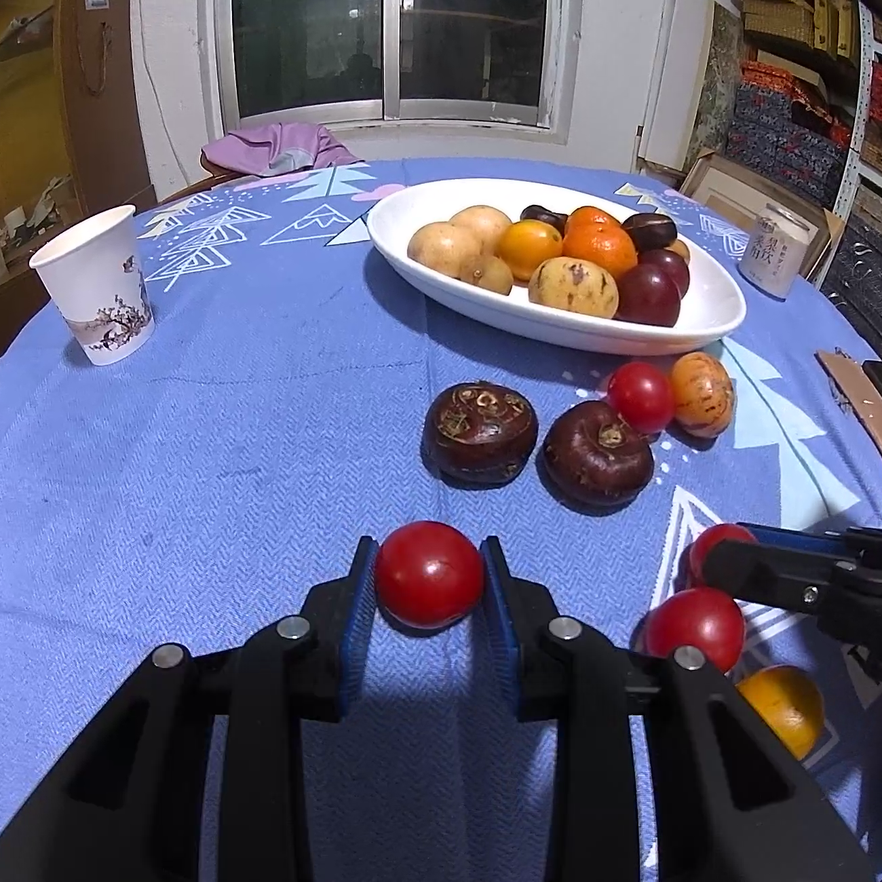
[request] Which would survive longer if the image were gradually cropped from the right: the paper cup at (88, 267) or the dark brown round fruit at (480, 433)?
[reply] the paper cup
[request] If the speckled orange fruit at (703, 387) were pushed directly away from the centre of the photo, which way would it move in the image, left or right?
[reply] right
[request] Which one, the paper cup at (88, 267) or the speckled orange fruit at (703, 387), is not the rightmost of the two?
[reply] the paper cup
